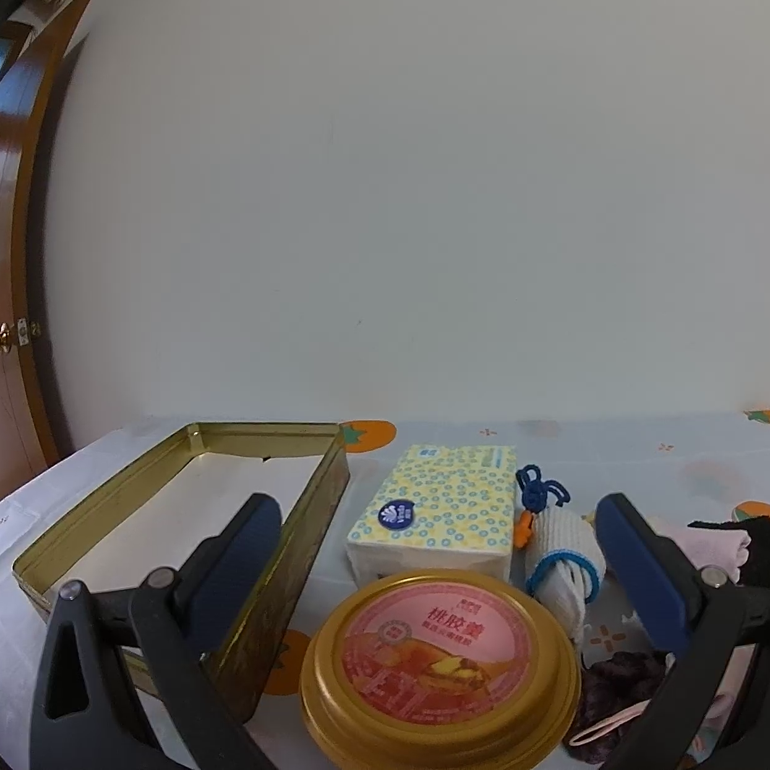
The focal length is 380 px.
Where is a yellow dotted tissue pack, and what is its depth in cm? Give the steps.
Pixel: (442, 517)
Edges: (359, 516), (514, 516)
Size in pixels = 514 - 359 = 155 px
Actual size ≈ 8.8 cm
Distance = focal length * actual size / size in pixels = 380 * 8.8 / 155 = 21.6 cm
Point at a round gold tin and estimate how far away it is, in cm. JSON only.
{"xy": [439, 650], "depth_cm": 11.6}
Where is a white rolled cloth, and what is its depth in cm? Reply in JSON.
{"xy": [563, 563], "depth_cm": 17.2}
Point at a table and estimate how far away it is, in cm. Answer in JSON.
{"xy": [665, 461], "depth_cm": 33.7}
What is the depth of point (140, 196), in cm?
38.0
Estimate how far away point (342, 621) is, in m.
0.129
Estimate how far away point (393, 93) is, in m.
0.326
